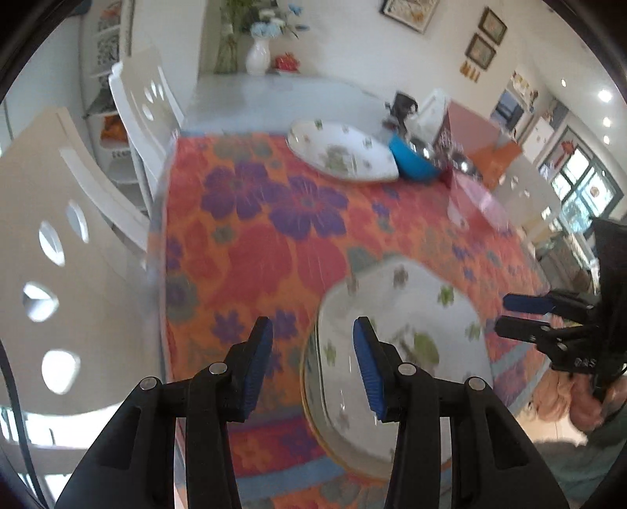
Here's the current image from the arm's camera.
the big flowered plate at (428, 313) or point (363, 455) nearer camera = Point (363, 455).
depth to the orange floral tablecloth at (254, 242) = 24.1cm.
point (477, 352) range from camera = 20.1cm.
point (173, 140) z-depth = 31.7cm.
